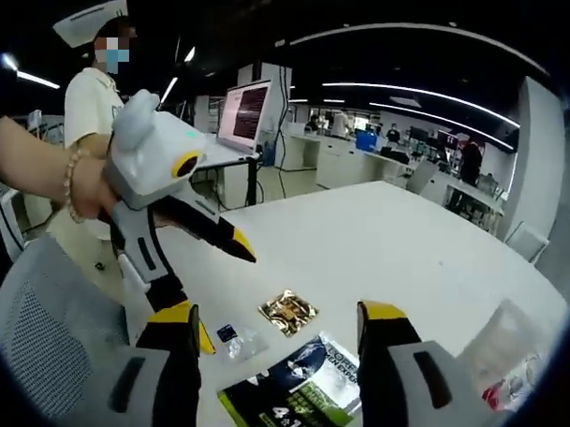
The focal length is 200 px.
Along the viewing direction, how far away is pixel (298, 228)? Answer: Around 48.5 centimetres.
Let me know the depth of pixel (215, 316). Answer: Depth: 23.8 centimetres.
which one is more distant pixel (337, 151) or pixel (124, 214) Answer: That would be pixel (337, 151).
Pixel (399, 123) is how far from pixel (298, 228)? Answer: Around 548.3 centimetres, point to point.
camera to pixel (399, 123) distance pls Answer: Close to 429.6 centimetres.
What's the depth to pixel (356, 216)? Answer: Around 57.0 centimetres.
